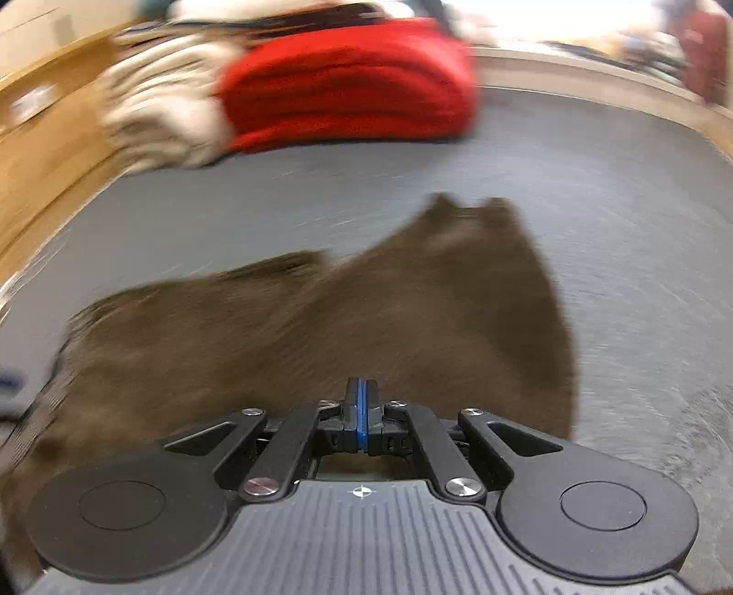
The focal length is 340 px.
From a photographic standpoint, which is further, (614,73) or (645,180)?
(614,73)

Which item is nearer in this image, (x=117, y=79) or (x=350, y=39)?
(x=350, y=39)

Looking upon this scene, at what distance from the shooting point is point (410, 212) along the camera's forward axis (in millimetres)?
320

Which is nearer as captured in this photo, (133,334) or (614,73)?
(133,334)

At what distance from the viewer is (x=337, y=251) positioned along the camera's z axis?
0.949 ft

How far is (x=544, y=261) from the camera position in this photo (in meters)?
0.243

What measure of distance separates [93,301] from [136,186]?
0.474 metres

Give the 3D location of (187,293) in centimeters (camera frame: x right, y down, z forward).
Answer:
(-16.3, -1.2, 27.6)

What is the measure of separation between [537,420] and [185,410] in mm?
209

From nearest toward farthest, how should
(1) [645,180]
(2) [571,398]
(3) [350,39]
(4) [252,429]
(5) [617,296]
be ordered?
(4) [252,429] < (2) [571,398] < (5) [617,296] < (1) [645,180] < (3) [350,39]

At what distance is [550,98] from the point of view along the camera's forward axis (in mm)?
648

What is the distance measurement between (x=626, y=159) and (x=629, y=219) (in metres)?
0.209

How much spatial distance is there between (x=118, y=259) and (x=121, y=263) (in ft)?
0.071

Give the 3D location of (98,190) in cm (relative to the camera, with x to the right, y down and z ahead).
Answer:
(-78.4, -33.6, 71.7)

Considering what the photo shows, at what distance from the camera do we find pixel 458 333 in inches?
8.04

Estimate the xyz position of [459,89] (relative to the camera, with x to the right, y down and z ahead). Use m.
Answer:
(0.161, -0.384, 0.504)

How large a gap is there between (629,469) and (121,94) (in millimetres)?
1188

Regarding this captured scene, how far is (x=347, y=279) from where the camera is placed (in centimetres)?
25.4

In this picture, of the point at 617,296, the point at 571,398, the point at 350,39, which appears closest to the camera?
the point at 571,398

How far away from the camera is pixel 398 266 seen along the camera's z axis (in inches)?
10.15

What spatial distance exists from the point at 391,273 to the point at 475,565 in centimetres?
22.4

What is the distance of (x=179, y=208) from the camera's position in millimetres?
443

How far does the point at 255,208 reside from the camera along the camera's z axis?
38.7 centimetres
